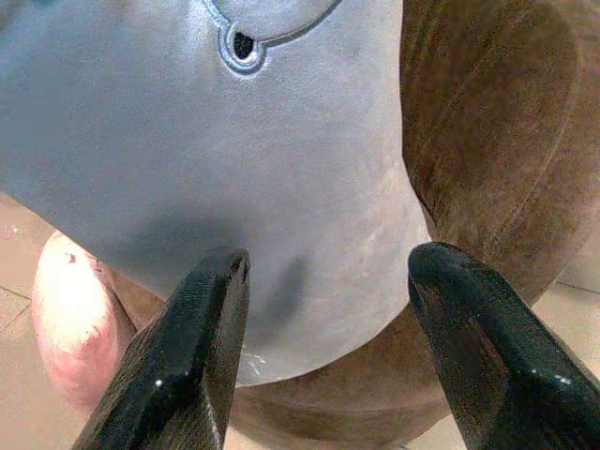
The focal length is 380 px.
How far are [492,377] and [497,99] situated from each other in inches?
22.36

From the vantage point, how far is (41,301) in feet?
2.01

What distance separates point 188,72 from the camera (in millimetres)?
114

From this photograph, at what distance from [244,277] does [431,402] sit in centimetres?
49.1

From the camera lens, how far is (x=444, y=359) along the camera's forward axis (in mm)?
85

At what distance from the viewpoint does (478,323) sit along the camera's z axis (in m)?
0.07

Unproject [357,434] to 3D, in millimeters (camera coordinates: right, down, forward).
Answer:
(81, 288, 511)

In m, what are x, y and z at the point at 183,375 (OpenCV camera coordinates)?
(-0.018, 0.024, 0.059)

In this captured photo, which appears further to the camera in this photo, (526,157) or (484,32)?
(484,32)

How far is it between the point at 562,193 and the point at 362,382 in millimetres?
324

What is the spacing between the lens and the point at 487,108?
0.54m

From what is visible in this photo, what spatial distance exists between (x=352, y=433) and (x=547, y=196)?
1.267 feet

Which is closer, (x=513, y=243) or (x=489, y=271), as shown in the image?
(x=489, y=271)

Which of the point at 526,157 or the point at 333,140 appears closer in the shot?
the point at 333,140

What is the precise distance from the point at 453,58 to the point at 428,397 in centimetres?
52.2

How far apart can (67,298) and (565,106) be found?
74.3cm

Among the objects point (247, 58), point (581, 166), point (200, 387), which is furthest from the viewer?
point (581, 166)

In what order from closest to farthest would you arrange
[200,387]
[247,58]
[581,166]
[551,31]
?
[200,387], [247,58], [581,166], [551,31]

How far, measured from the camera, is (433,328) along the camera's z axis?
9.1 centimetres

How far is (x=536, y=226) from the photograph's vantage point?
42.4cm

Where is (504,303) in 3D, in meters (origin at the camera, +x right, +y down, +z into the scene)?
(0.038, 0.015, 0.069)

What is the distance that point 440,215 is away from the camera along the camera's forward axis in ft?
2.02

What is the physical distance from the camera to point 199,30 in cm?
10.8
